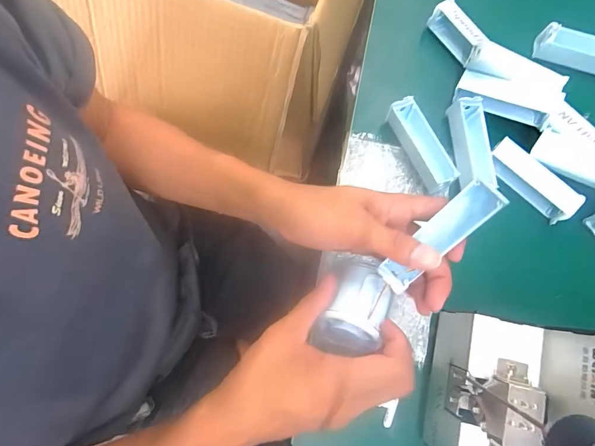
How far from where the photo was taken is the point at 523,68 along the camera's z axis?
0.366m

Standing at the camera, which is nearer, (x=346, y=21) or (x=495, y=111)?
(x=495, y=111)

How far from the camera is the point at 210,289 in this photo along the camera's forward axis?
1.694 ft

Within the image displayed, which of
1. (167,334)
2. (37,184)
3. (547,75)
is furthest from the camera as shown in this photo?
(167,334)

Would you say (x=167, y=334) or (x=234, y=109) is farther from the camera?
(x=167, y=334)

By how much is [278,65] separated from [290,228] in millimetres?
150

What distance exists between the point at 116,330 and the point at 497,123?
0.443 m

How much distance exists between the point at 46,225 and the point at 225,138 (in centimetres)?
20.9

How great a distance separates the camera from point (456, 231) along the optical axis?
0.875ft

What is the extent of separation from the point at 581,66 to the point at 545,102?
0.088m

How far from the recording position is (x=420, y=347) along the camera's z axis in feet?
1.143

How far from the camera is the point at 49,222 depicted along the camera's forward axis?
223 mm

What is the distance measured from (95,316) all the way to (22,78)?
0.172m

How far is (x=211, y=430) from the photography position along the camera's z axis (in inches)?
9.83

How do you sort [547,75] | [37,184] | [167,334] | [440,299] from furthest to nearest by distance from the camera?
[167,334], [547,75], [440,299], [37,184]

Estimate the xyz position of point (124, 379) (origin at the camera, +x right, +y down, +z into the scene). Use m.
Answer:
(-0.180, 0.162, 0.367)

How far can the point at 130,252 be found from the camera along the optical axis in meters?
0.302

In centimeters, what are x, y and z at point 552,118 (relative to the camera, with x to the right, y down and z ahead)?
(27.7, -11.3, 37.9)

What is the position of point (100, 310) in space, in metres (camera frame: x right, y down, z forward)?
(-0.157, 0.070, 0.282)

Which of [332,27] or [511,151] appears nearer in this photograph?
[511,151]

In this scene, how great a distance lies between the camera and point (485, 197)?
255mm

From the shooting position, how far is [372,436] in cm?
39.4

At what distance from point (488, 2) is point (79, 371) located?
2.160ft
